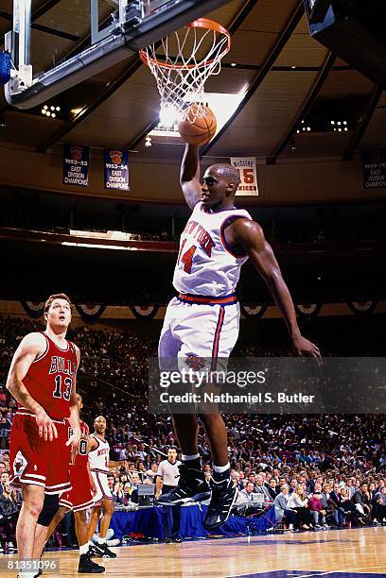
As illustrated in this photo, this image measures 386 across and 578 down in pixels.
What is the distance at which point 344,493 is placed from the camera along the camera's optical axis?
739 inches

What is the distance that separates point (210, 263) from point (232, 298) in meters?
0.23

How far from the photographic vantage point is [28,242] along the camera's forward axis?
26375mm

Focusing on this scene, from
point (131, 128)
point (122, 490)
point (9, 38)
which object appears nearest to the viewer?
point (9, 38)

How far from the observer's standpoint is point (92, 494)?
10.2 metres

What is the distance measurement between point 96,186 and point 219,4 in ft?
77.7

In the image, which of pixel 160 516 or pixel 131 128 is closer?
pixel 160 516

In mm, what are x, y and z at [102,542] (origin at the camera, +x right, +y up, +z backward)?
(-1313, -3692, -11398)

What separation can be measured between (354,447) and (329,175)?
34.1ft

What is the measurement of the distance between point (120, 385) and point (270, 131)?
9.79 metres

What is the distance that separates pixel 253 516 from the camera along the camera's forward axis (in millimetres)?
16438

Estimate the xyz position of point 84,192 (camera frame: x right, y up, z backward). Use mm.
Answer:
(-3775, 3379, -27328)

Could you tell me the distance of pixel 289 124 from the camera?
25891 mm

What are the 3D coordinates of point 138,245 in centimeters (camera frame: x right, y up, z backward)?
(-192, 156, -2775)

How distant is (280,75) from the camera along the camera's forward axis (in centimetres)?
2367

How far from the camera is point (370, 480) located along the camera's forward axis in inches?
782

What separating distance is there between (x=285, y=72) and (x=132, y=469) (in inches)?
523

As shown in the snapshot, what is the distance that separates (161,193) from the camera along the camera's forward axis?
2814 centimetres

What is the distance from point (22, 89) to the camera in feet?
17.8

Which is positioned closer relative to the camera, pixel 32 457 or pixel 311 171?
pixel 32 457

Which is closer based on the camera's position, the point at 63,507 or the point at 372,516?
the point at 63,507

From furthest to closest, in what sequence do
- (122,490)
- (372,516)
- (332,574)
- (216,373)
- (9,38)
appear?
(372,516), (122,490), (332,574), (9,38), (216,373)

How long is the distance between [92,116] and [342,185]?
9.73 metres
